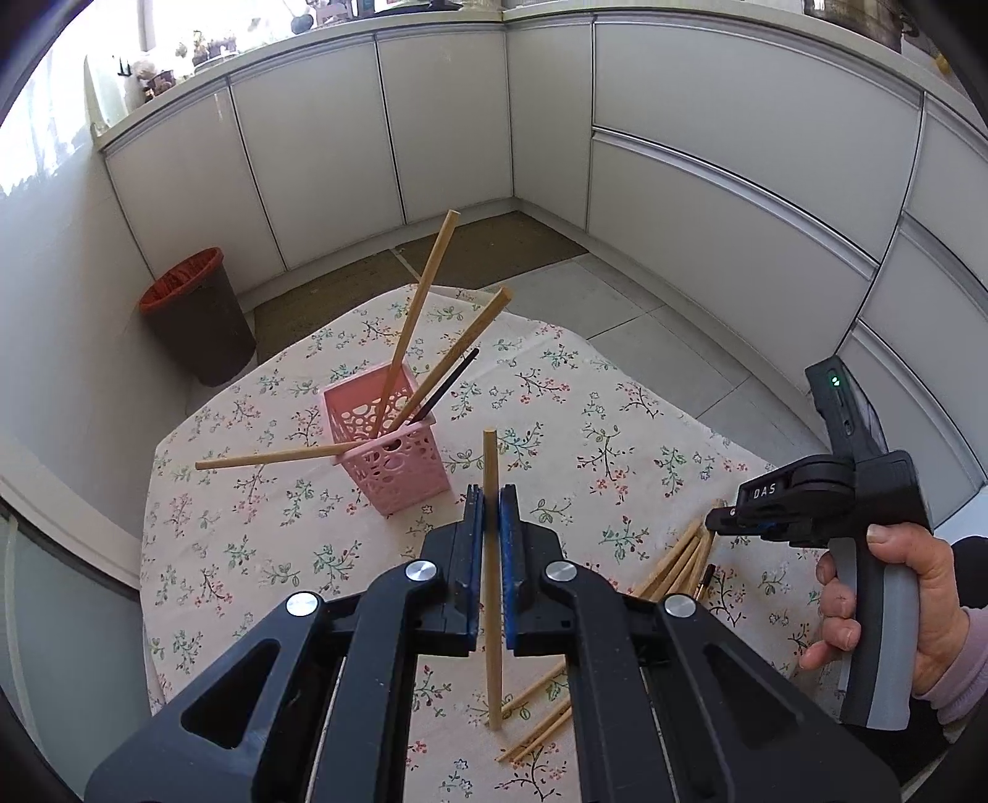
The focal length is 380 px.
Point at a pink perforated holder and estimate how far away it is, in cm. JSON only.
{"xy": [399, 469], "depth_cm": 27.8}
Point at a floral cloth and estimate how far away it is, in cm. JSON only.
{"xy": [605, 464], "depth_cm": 33.7}
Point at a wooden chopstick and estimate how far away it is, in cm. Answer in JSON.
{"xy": [481, 324], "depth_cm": 19.2}
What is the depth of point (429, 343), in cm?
45.5
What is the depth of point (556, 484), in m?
0.328
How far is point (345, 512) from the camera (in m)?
0.320
